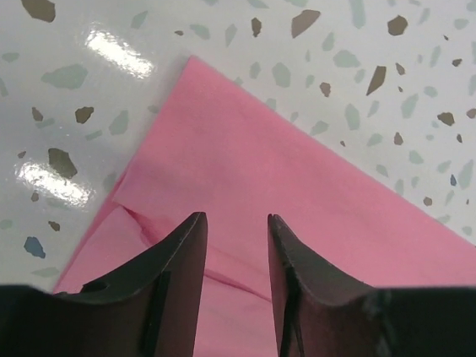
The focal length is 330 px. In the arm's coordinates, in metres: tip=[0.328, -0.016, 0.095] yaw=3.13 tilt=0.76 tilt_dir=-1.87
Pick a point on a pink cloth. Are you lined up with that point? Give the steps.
Pink cloth: pixel (218, 154)
Where the gripper would land if it went straight down: (208, 186)
Error right in the image ≈ 0.007 m
Error up in the image ≈ 0.022 m
Image right, in the arm's axes = (cos(yaw), sin(yaw)) = (cos(3.13), sin(3.13)) = (-1.000, 0.012)
Image up, in the arm's axes = (-sin(yaw), cos(yaw)) = (-0.012, -1.000)
Move = error right × image right + error up × image up = 0.007 × (-1.000, 0.012) + 0.022 × (-0.012, -1.000) = (-0.007, -0.022) m
New position = tip + move = (0.328, -0.016) + (-0.007, -0.022) = (0.321, -0.038) m
Distance to move = √((-0.007)² + (-0.022)²) = 0.023 m
Lined up (within 0.02 m)? 0.023 ≥ 0.02, so no
